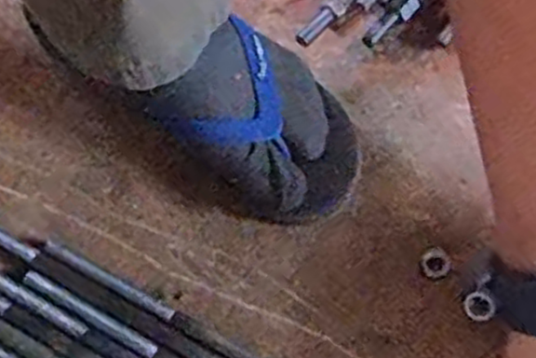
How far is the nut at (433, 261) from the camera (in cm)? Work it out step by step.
Edge pixels: (435, 246), (435, 280)
Physical size ~ 2.2 cm
Apparent size = 280 - 246 = 34 px
Focal length ~ 740 px
Depth = focal length * physical size / apparent size = 740 * 2.2 / 34 = 47.9 cm
